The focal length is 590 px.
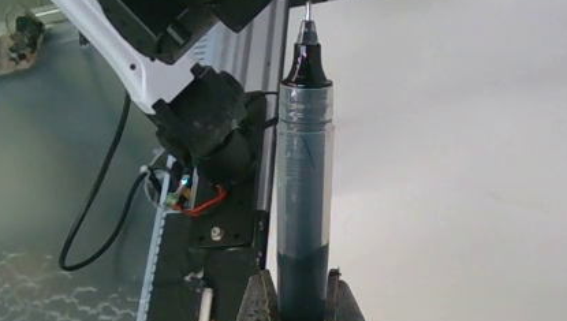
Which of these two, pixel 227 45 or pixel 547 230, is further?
pixel 227 45

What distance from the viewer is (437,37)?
2.248 feet

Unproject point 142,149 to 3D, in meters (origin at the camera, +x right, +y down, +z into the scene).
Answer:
(-0.169, -0.012, 0.726)

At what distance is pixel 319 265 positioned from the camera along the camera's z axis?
108 mm

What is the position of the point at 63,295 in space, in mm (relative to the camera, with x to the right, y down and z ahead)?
(-240, 148, 644)

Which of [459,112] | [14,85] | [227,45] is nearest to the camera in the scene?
[459,112]

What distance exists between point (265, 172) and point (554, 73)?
12.65 inches

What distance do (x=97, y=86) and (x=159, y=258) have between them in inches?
11.65

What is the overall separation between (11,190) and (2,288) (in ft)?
0.452

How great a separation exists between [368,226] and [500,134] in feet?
0.539

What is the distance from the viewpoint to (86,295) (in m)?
0.634

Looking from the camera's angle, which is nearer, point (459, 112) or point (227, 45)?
point (459, 112)

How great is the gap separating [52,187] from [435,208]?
18.29 inches

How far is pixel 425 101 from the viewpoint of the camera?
2.104 ft

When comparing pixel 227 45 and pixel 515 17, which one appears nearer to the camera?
pixel 515 17

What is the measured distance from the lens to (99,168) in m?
0.732

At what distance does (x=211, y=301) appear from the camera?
586mm

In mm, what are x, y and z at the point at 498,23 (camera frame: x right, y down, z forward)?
(242, -153, 670)

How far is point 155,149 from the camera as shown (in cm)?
72.0

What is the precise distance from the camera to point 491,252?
0.527 meters

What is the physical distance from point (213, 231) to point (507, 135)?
316 mm

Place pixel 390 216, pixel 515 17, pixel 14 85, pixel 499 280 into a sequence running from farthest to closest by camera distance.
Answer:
pixel 14 85, pixel 515 17, pixel 390 216, pixel 499 280

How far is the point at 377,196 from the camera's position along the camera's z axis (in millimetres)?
597
